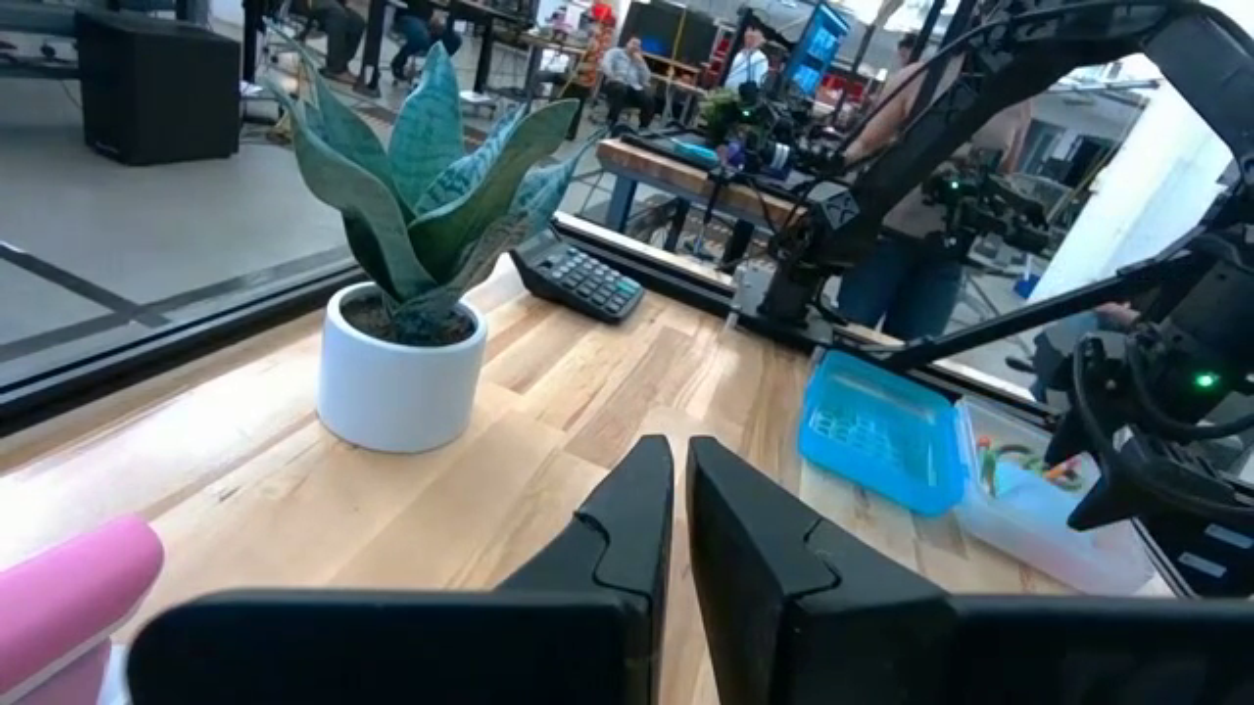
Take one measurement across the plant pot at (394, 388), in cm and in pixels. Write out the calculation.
Actual size ≈ 9.1 cm
Edge pixels: (322, 355), (474, 388)
Apparent size = √((474 - 322)² + (388 - 355)²) = 156 px
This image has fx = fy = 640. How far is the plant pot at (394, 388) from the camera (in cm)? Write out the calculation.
Depth = focal length × actual size / apparent size = 640 × 9.1 / 156 = 37.3 cm
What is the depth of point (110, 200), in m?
2.359
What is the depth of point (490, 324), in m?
0.592
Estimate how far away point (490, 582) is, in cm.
33.0
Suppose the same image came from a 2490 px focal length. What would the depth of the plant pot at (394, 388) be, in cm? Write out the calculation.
Depth = focal length × actual size / apparent size = 2490 × 9.1 / 156 = 145.2 cm
